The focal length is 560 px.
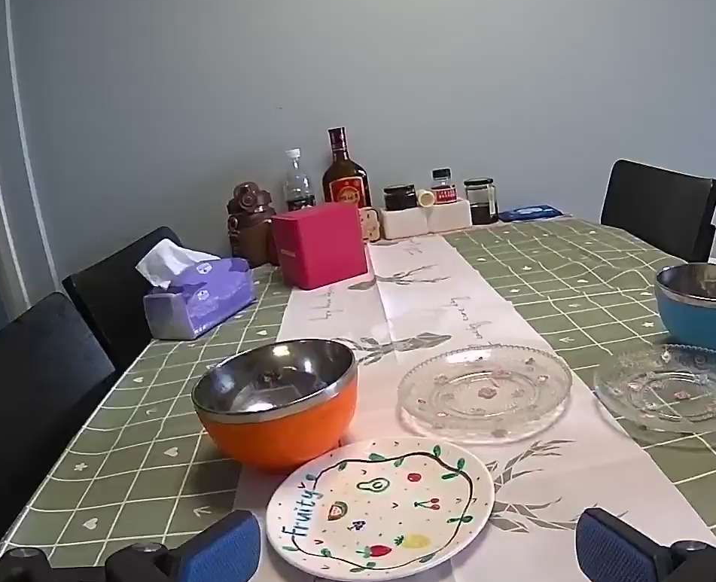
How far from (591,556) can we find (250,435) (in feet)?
0.977

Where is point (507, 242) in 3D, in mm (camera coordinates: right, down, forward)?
(276, -94, 1028)

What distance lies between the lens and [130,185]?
1269 millimetres

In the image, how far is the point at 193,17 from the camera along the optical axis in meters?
1.173

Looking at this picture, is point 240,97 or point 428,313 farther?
point 240,97

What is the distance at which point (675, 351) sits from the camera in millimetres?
472

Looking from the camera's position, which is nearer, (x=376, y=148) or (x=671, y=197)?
(x=671, y=197)

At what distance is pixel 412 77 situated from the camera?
1.222m

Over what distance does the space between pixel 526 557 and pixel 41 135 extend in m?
1.424

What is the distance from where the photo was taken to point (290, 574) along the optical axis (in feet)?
1.002

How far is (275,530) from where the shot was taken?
33.2 cm

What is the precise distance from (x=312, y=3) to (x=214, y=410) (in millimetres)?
1067

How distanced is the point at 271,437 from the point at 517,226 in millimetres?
906

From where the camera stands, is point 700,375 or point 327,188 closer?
point 700,375

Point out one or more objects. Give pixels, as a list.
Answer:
- orange steel-lined bowl (276,402)

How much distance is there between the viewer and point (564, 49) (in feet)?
3.947

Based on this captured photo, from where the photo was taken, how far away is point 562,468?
0.356 m

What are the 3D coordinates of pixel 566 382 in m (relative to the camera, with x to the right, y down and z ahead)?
(0.185, 0.079, 0.472)
